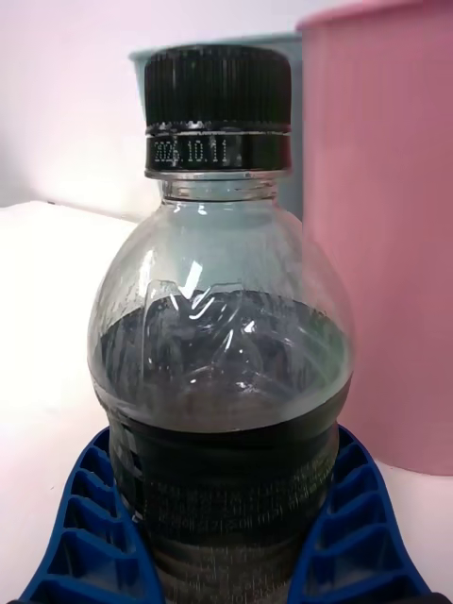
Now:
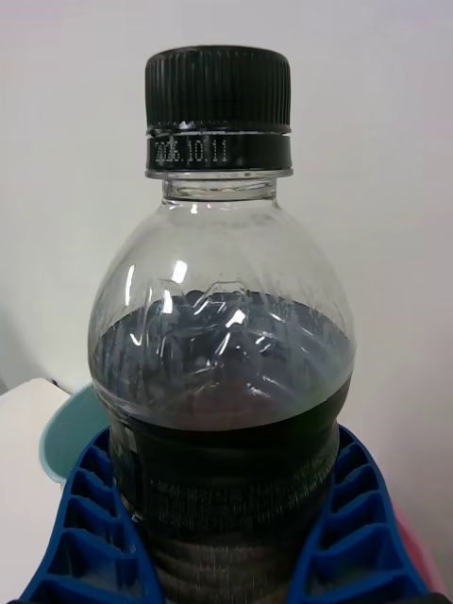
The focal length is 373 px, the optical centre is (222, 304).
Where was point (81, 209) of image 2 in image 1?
out of view
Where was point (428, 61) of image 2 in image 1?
out of view
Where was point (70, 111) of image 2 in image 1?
out of view
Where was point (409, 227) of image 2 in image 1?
out of view
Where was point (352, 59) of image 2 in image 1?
out of view
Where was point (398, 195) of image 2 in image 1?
out of view
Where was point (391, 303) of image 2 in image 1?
out of view
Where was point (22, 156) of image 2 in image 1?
out of view
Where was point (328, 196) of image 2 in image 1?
out of view
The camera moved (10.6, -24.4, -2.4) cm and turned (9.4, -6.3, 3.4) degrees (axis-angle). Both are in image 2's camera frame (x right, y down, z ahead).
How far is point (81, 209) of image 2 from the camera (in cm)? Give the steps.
Same point in image 1: out of view, so can't triangulate
Depth by eye ≈ 44.8 cm
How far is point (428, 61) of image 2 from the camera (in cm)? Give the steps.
Same point in image 1: out of view, so can't triangulate
Depth by eye ≈ 17.9 cm
